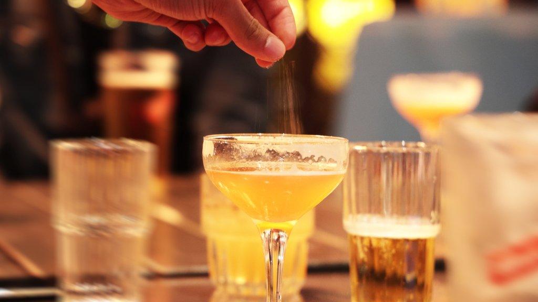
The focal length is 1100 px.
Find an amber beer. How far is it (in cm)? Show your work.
Location: (140, 98)
Endpoints: (128, 51), (161, 175)
Size in pixels = √((161 − 128)² + (175 − 51)²) = 128 px
True size ≈ 14.7 cm
Depth = focal length × true size / size in pixels = 1100 × 14.7 / 128 = 126.3 cm
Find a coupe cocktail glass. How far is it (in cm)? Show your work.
Location: (433, 99)
Endpoints: (393, 104), (480, 92)
Size in pixels = √((480 − 393)² + (104 − 92)²) = 88 px
True size ≈ 10.2 cm
Depth = focal length × true size / size in pixels = 1100 × 10.2 / 88 = 127.5 cm
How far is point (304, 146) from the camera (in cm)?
65.5
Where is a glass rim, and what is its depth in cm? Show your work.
Location: (258, 135)
Endpoints: (203, 137), (348, 140)
Size in pixels = √((348 − 203)² + (140 − 137)²) = 145 px
True size ≈ 8.7 cm
Depth = focal length × true size / size in pixels = 1100 × 8.7 / 145 = 66.0 cm
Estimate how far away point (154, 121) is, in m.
1.259
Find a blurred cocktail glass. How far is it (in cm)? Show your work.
Location: (246, 247)
Endpoints: (201, 215), (301, 286)
Size in pixels = √((301 − 201)² + (286 − 215)²) = 123 px
True size ≈ 8.2 cm
Depth = focal length × true size / size in pixels = 1100 × 8.2 / 123 = 73.3 cm
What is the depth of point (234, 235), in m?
0.739
